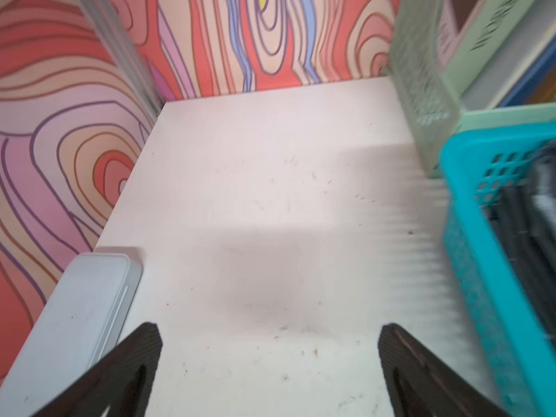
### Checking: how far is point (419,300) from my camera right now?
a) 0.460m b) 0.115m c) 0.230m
c)

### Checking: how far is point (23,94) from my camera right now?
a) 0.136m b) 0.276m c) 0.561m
b)

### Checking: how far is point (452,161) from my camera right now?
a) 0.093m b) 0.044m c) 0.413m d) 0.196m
d)

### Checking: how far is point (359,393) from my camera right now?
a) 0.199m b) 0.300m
a)

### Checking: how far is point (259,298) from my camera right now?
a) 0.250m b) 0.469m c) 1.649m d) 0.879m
a)

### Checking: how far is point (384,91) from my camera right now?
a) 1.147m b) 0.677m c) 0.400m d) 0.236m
c)

